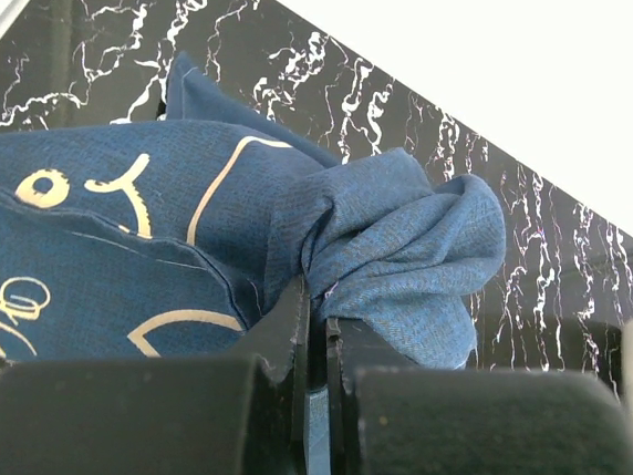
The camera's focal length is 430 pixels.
Q1. How far is the surface at (56,95) from the surface at (19,113)?
A. 1 centimeter
B. 3 centimeters
C. 2 centimeters
A1. B

Q2. Give me the range from the camera to the surface at (291,259).
A. 15 centimeters
B. 4 centimeters
C. 8 centimeters
A2. A

Q3. Depth check: is the surface at (297,237) in front of the surface at (19,113) from the camera's point of view?
A. No
B. Yes
A3. B

Q4. Is the surface at (583,341) less than 40 centimeters out from the lens?
A. Yes
B. No
A4. B

Q5. Now find how far the surface at (537,57) is from the surface at (291,259).
A. 58 centimeters
B. 112 centimeters
A5. A

Q6. Which object has the greater depth, the surface at (56,95) or the surface at (501,84)?
A. the surface at (56,95)
B. the surface at (501,84)
A6. B

Q7. Find the real distance, not the image one, between the surface at (583,341) and the surface at (297,237).
A. 140 centimeters
B. 68 centimeters
A7. B

